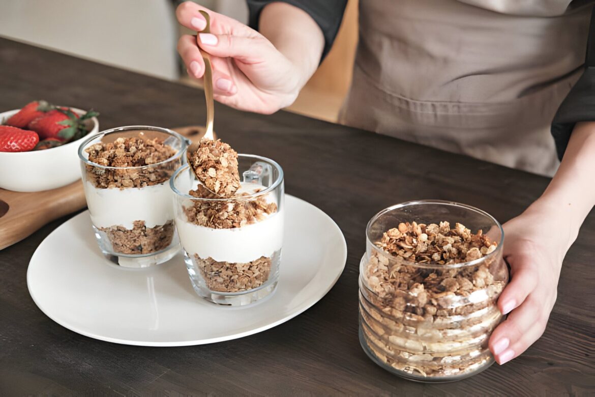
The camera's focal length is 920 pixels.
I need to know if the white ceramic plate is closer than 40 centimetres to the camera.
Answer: no
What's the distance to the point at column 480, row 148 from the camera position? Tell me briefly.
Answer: About 103 centimetres.
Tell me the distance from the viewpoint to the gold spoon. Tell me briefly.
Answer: It's about 78 centimetres away.
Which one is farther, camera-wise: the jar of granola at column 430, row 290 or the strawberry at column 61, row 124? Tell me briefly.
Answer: The farther one is the strawberry.
